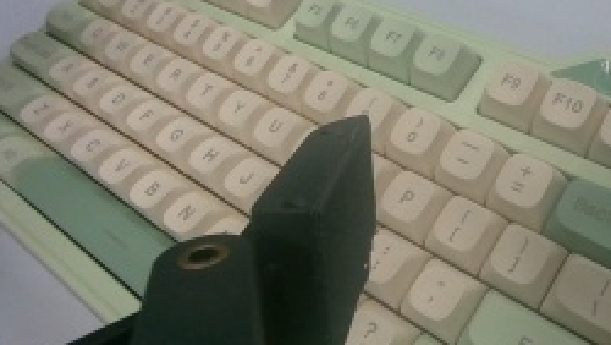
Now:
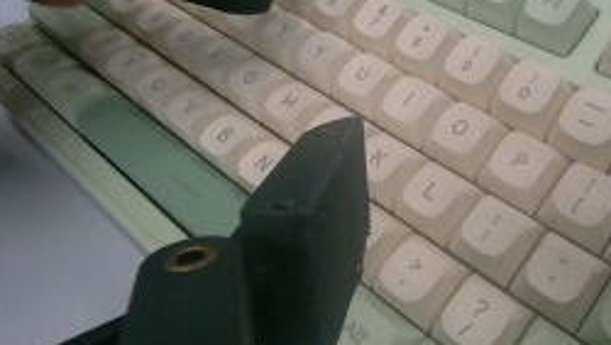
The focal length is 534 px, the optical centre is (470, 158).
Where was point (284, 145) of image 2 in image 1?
[207, 194]
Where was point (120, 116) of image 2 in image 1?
[58, 176]
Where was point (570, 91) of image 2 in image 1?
[451, 133]
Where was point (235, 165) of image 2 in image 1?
[161, 216]
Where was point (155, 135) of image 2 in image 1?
[90, 193]
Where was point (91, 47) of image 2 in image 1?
[30, 113]
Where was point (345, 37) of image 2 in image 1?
[262, 93]
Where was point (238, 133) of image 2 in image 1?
[164, 186]
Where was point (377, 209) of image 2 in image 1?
hidden
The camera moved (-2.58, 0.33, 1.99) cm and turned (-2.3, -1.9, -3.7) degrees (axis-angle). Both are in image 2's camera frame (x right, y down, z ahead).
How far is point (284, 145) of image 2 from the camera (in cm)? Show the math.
Match in image 1: (207, 194)
Lens distortion: small
With the camera's turn undone = (207, 194) rotated by (2.3, 1.9, 3.7) degrees = (228, 156)
Parallax in x = 228 - 284 = -56 px
Pixels from centre = 228 - 470 = -242 px
Depth = (focal length * move right - pixels from centre * move ahead) / parallax = (534 * (-2.58) - (-242) * 1.99) / (-56) = (-1377.72 - (-481.58)) / (-56) = -896.14 / (-56) = 16.0 cm
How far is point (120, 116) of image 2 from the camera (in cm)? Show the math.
Match in image 1: (58, 176)
Lens distortion: small
With the camera's turn undone = (58, 176) rotated by (2.3, 1.9, 3.7) degrees = (86, 129)
Parallax in x = 86 - 120 = -34 px
Pixels from centre = 86 - 470 = -384 px
Depth = (focal length * move right - pixels from centre * move ahead) / parallax = (534 * (-2.58) - (-384) * 1.99) / (-34) = (-1377.72 - (-764.16)) / (-34) = -613.56 / (-34) = 18.0 cm
